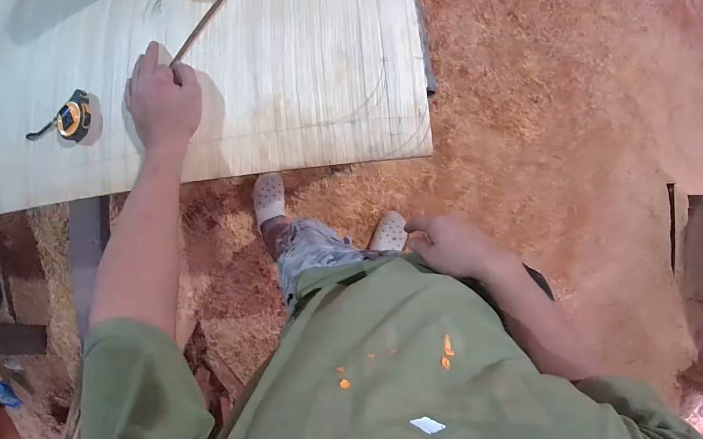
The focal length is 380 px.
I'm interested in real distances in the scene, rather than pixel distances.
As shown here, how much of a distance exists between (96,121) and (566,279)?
1.497 m

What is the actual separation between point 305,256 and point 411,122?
0.327 metres

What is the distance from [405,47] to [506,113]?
0.986m

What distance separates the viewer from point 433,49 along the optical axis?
1304mm

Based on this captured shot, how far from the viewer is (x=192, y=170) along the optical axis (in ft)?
1.516

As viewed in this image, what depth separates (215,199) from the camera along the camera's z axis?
1.350m

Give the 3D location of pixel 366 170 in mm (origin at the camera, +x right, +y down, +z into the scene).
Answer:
(52, -170, 1326)

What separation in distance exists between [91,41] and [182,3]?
16.7 centimetres

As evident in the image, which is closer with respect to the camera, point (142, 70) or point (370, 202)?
point (142, 70)

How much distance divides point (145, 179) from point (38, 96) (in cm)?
35.3

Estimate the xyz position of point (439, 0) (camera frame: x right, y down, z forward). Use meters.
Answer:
(0.331, -0.846, 1.275)

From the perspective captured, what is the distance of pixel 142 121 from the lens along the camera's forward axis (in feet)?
1.382

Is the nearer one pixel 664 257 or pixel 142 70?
pixel 142 70

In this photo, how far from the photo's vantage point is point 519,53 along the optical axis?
127.8 centimetres

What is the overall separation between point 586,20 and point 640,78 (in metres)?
0.352

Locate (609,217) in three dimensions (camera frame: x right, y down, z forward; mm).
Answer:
(1018, -3, 1263)

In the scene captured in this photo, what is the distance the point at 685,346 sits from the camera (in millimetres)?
1095

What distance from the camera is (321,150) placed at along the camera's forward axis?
46.6 cm

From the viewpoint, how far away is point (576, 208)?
1.277m

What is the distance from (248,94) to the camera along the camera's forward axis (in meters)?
0.460

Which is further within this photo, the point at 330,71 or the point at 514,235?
the point at 514,235
